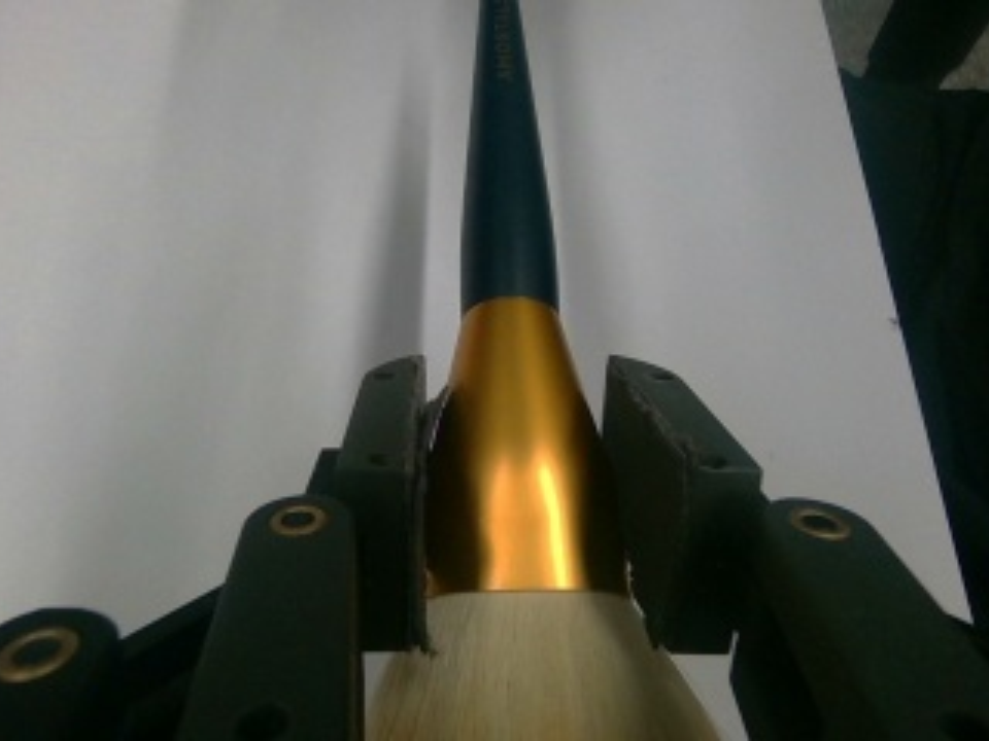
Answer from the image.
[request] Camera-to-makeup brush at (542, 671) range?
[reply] The depth of the makeup brush at (542, 671) is 2.5 in.
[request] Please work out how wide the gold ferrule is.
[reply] The gold ferrule measures 0.8 in across.
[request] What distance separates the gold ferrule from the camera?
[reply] The gold ferrule sits 2.9 in from the camera.
